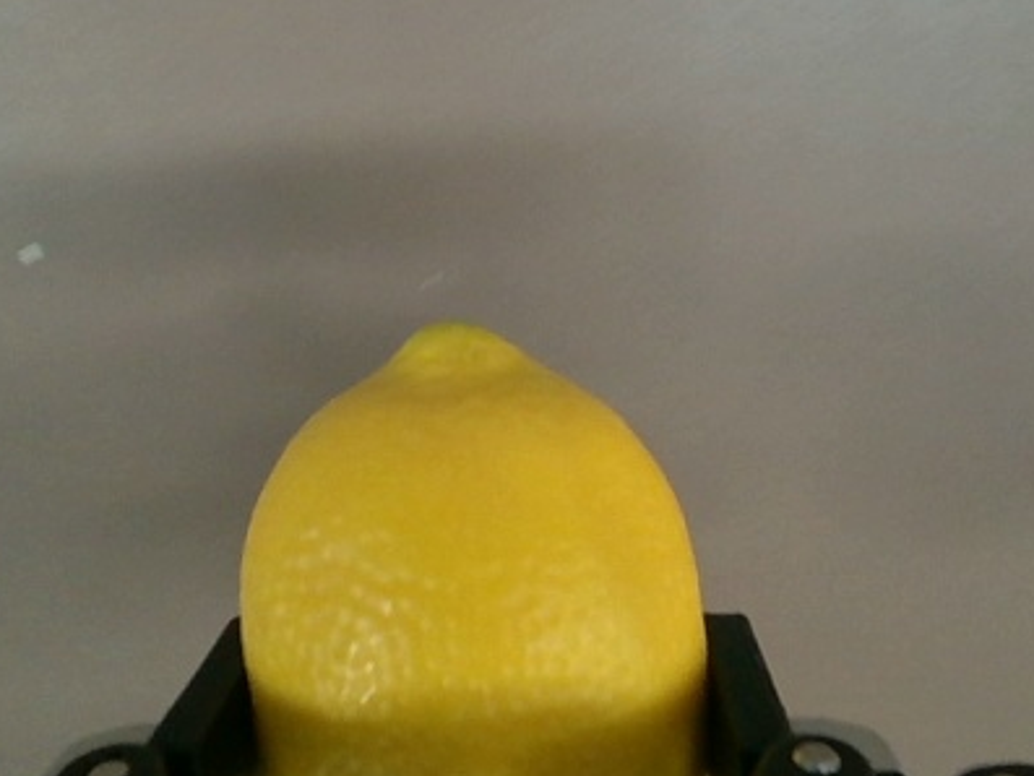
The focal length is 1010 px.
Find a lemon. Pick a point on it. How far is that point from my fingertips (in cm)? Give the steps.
Where the fingertips would meet: pixel (489, 654), depth ≈ 16.4 cm
Lemon: pixel (477, 634), depth ≈ 11.8 cm
Forward = object depth − fingertip depth = 11.8 − 16.4 = -4.6 cm
Right of the fingertips ≈ 0.2 cm
Down from the fingertips ≈ -1.9 cm
Distance = √(forward² + right² + down²) = √((-4.6)² + 0.2² + (-1.9)²) = 5.0 cm
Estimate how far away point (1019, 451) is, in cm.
29.4
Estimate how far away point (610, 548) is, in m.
0.128
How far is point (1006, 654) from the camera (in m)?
0.307
